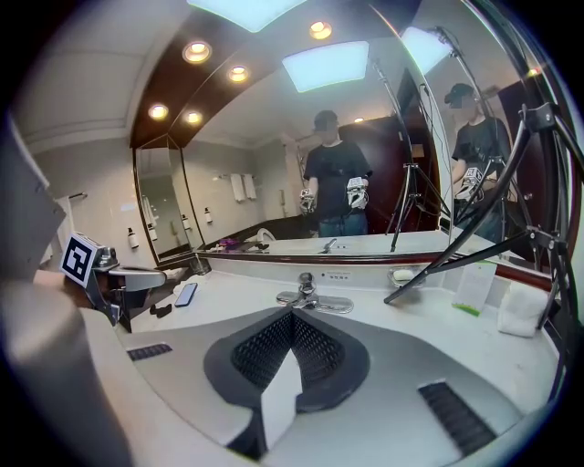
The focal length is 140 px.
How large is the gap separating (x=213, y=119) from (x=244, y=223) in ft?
4.36

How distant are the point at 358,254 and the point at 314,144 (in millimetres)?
2172

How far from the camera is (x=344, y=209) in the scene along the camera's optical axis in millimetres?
1015

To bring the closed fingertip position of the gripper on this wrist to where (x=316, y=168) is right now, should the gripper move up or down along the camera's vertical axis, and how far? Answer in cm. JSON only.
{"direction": "up", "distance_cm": 59.7}

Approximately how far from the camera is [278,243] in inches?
47.77

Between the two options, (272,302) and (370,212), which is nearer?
(272,302)

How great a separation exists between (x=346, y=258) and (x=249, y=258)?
17.25 inches

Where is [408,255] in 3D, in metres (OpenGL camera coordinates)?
(0.339, -0.055, -0.342)

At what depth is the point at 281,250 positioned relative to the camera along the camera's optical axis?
101.7cm

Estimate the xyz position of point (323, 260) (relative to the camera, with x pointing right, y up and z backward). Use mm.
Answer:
(98, -80, -468)

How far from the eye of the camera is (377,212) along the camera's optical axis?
1432 millimetres

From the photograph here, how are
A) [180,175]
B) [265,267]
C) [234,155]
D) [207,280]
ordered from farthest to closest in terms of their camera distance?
[234,155], [180,175], [207,280], [265,267]

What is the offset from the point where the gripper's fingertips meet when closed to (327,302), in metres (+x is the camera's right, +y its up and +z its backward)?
(0.112, -0.160, -0.313)

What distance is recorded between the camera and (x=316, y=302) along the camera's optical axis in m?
0.41

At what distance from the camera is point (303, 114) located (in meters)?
1.39

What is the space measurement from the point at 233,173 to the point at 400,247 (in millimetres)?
1932

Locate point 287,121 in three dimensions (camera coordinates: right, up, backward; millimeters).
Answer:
(-96, 1527, -1492)

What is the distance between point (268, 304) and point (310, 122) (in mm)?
2188

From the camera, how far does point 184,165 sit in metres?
1.10

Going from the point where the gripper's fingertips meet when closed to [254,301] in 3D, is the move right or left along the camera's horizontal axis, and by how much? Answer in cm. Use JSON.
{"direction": "left", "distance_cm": 15.4}

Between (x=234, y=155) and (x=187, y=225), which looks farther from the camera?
(x=234, y=155)

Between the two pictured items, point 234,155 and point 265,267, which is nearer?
point 265,267

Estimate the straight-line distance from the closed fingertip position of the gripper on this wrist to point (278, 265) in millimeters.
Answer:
472

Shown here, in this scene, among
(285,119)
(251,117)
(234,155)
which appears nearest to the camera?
(251,117)

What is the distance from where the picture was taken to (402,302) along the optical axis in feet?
1.07

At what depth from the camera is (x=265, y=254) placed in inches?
23.14

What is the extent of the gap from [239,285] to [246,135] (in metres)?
1.96
